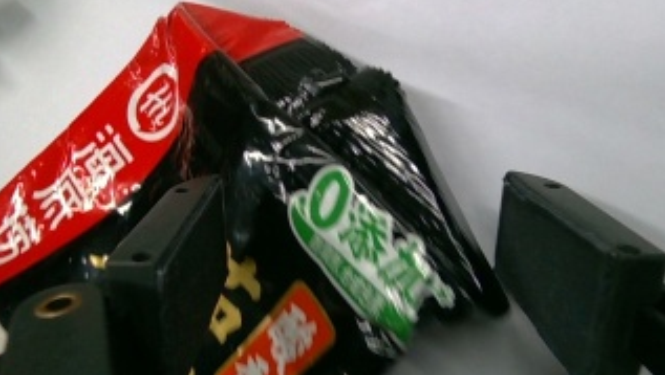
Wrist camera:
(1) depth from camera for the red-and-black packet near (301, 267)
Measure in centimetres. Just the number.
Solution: 10.6
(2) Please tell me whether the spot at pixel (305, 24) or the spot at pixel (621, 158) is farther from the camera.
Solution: spot at pixel (305, 24)
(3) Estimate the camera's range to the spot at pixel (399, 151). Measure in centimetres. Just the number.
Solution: 9.4
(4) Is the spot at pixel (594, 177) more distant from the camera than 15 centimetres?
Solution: No.
